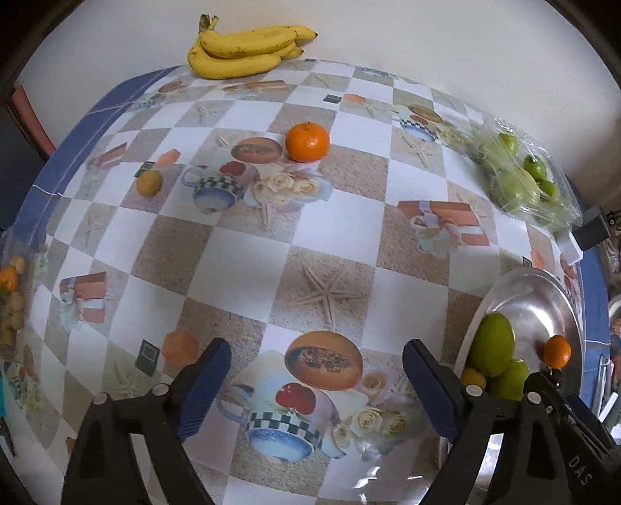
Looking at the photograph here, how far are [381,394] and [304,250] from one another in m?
0.12

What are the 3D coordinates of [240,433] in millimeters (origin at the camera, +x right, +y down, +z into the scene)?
(-51, 110, 132)

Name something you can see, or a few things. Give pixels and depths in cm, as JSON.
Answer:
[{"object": "tabletop", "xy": [241, 253], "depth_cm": 17.6}]

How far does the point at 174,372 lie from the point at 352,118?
0.31m

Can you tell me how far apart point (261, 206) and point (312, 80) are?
24.3 centimetres

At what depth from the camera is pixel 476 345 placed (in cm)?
14.0

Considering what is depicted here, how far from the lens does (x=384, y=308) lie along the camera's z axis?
0.553 feet

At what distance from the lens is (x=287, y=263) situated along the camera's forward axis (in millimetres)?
175

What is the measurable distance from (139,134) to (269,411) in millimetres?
367

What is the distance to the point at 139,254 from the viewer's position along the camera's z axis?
0.17 meters

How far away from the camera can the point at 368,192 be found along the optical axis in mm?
201

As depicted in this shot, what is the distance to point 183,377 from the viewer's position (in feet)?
0.23

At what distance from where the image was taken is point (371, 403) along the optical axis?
0.476 ft

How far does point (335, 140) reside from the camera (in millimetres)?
220

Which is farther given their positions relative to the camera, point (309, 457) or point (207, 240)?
point (207, 240)

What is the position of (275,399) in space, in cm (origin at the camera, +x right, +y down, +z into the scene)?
(-2.6, 8.4, 14.2)

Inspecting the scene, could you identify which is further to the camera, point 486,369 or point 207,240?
point 207,240
